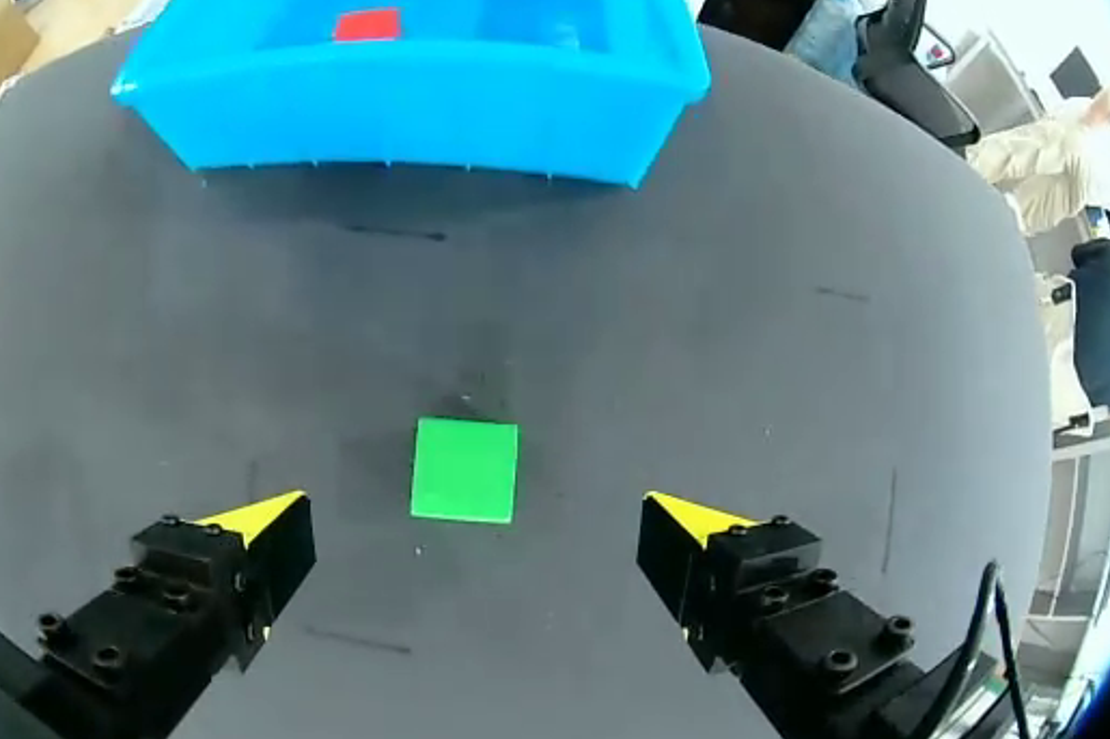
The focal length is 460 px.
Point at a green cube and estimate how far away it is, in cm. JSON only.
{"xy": [466, 457], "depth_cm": 12.6}
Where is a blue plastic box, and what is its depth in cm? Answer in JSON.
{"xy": [548, 52], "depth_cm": 11.5}
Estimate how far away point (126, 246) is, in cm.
16.6
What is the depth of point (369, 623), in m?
0.136
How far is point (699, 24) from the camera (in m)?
0.216
